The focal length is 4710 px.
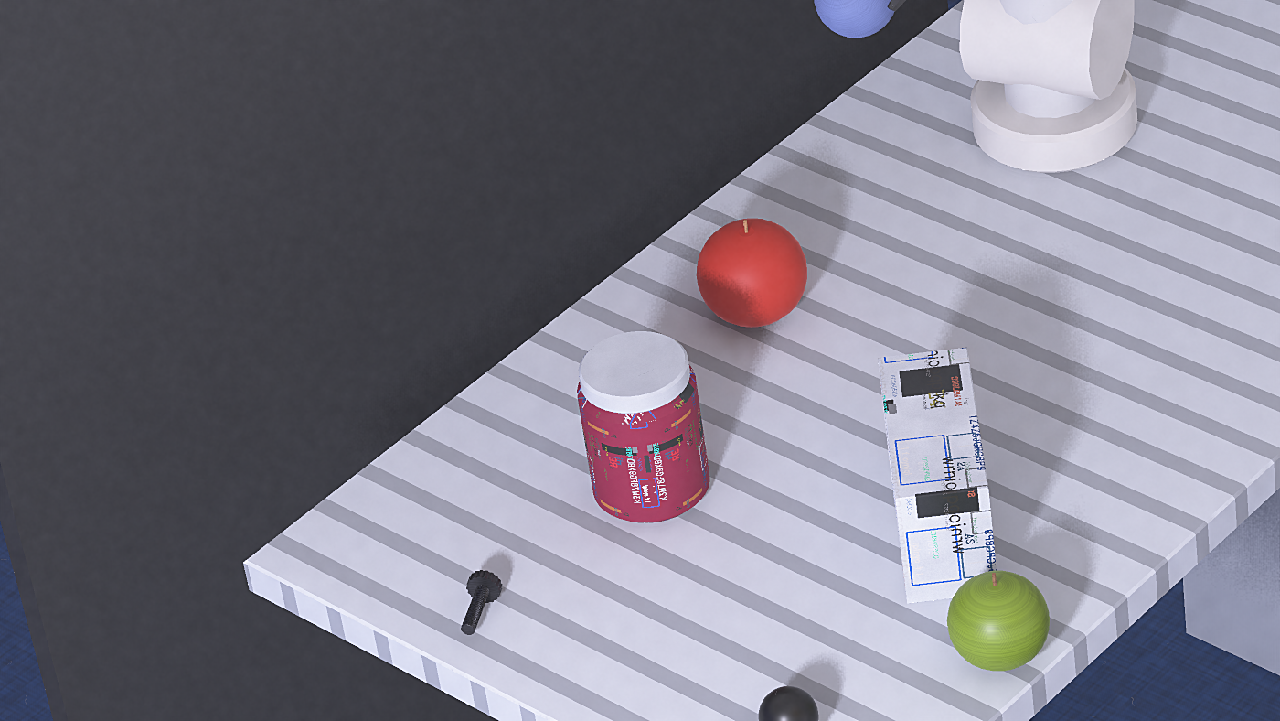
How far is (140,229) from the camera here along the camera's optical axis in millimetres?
3503

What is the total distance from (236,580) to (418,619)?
0.505 metres

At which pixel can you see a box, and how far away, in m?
[936, 471], 3.164 m

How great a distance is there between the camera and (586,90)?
12.651ft

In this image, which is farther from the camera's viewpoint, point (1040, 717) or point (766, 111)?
point (1040, 717)

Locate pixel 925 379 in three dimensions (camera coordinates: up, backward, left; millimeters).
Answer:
(-13, -3243, -197)

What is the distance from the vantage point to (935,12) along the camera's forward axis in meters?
4.203

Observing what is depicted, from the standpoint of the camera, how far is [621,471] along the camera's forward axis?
3.272 m

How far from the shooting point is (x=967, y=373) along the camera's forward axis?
324.3cm

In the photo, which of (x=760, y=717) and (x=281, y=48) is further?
(x=281, y=48)

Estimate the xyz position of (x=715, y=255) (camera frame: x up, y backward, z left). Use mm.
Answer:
(76, -3430, -55)

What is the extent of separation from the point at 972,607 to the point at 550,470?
390mm

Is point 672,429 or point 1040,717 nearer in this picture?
point 672,429

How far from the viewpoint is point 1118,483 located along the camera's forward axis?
327.7cm

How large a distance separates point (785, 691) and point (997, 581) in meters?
0.160

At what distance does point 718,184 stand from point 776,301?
0.624 meters

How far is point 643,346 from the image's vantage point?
3276 mm

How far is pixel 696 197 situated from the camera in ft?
13.199
